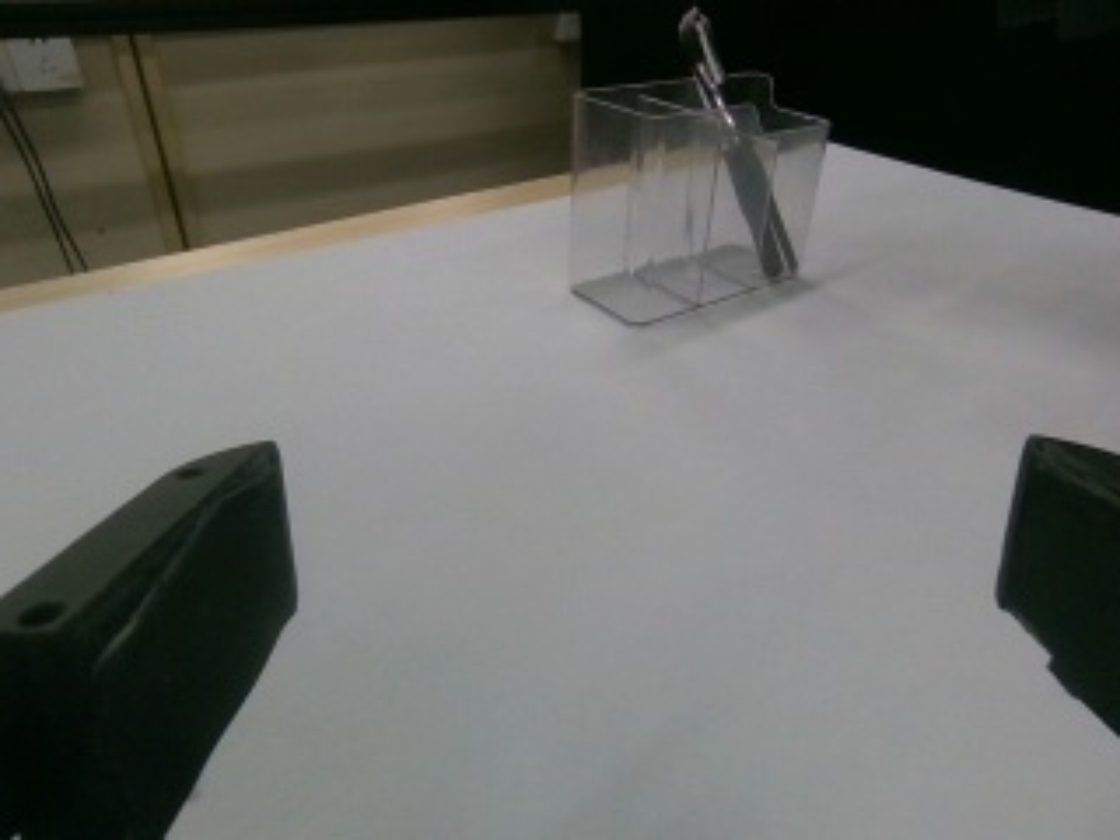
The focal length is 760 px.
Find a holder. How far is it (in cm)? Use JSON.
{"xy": [691, 173], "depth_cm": 34.4}
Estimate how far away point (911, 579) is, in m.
0.237
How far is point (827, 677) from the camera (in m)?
0.205
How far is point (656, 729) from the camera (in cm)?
19.0
